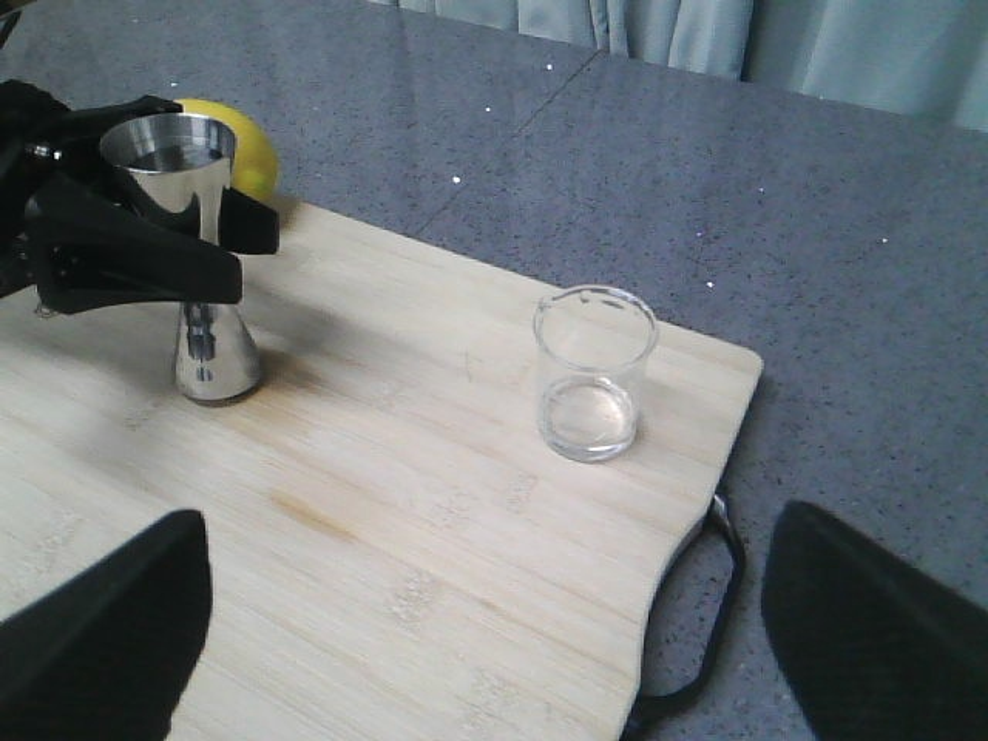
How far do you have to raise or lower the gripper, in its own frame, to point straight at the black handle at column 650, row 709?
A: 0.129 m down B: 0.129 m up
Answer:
A
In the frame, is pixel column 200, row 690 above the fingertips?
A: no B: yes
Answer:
A
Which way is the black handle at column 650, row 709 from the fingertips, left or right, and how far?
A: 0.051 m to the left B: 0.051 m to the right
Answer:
B
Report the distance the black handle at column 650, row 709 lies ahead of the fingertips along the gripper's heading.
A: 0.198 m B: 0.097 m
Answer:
B
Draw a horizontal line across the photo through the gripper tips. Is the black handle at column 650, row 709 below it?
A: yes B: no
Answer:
A
